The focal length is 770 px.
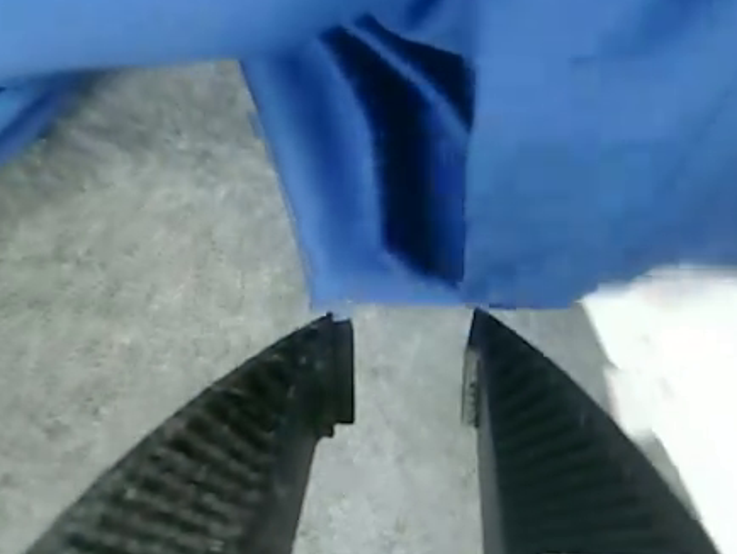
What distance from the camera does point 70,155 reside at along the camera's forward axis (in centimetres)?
16.4

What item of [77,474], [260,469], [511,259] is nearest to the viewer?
[260,469]

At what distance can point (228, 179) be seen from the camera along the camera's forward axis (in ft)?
0.534

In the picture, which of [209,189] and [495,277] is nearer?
[495,277]

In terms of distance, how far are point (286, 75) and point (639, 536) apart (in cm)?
8.0

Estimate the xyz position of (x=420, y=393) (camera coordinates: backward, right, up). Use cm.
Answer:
(-17.9, 1.2, -2.7)

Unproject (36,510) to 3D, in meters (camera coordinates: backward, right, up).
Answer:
(-0.203, -0.084, -0.059)

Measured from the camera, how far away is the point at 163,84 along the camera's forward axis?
0.512ft

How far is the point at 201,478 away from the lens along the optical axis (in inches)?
3.63

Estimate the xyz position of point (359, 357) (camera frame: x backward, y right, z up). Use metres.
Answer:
(-0.177, -0.002, -0.018)

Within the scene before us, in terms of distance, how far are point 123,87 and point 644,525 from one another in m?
0.126

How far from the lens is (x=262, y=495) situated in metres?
0.090

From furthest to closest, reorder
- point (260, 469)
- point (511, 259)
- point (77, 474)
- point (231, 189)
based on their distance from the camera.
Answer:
point (77, 474) > point (231, 189) > point (511, 259) > point (260, 469)

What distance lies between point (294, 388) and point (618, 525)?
0.046 meters

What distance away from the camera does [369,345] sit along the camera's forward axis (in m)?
0.176

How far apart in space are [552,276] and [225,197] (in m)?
0.075

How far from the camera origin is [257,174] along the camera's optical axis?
0.162 metres

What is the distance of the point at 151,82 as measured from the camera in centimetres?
15.6

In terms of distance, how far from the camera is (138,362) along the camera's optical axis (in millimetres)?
182

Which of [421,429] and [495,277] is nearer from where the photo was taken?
[495,277]

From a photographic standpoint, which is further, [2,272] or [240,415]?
[2,272]

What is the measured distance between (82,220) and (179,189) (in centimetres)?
2.3

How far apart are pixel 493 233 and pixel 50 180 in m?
0.101
